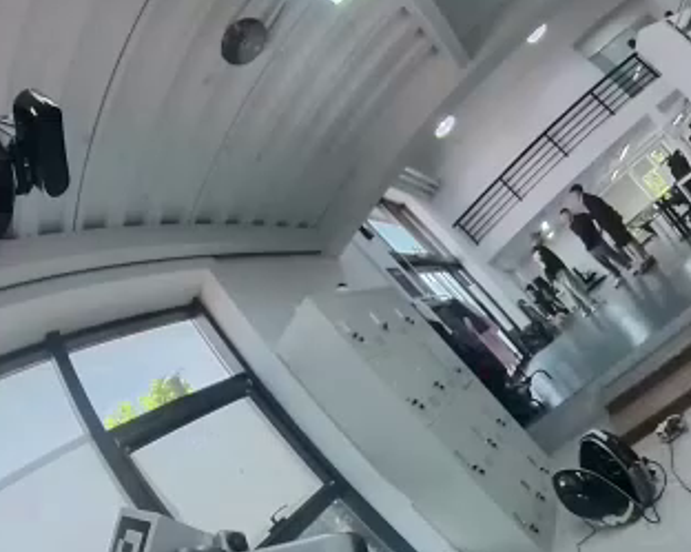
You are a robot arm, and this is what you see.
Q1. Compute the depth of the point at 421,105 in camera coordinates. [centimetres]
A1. 255.1

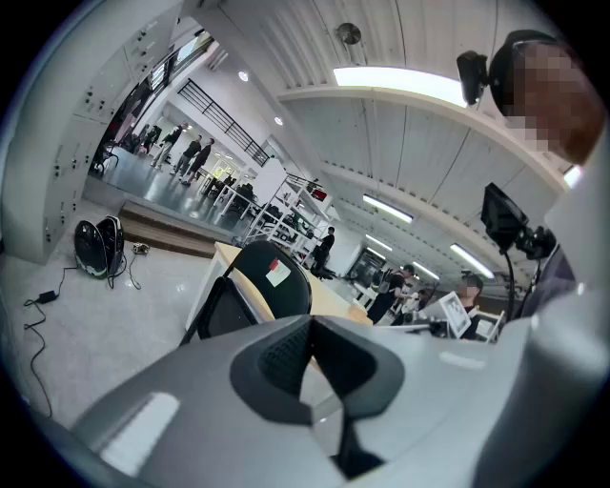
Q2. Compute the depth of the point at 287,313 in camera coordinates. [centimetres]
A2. 42.8

